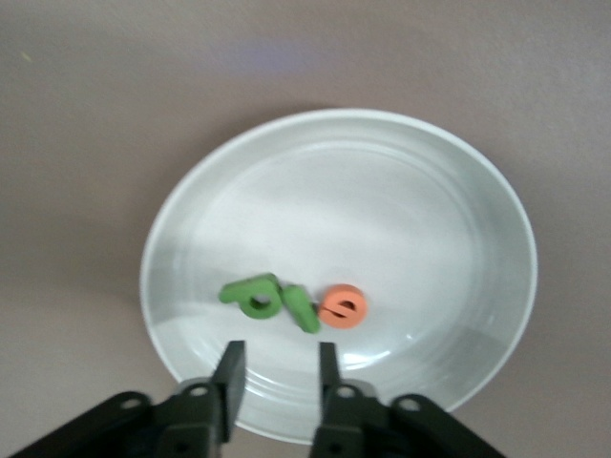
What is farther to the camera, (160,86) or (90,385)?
(90,385)

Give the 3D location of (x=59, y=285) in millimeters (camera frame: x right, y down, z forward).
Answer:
(-139, 31, 205)

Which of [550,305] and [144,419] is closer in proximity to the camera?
[144,419]

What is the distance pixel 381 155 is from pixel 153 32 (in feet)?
0.373

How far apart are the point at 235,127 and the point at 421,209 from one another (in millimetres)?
100

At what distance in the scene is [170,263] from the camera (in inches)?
7.27

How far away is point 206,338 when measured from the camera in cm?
21.0

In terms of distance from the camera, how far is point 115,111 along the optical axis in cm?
17.0

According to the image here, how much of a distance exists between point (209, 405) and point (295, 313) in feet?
0.313

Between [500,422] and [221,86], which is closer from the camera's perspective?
[221,86]

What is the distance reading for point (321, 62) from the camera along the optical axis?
0.540ft

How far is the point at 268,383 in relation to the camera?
0.225 metres

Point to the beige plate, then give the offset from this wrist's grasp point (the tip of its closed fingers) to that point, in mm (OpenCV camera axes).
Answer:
(382, 210), offset (49, -70, 24)

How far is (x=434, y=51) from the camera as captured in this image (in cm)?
16.4

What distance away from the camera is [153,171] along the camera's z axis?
182 mm

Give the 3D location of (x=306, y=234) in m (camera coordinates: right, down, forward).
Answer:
(-0.001, 0.002, 0.192)

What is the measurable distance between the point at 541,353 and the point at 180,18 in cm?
27.2

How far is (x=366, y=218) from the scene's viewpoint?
0.189 metres
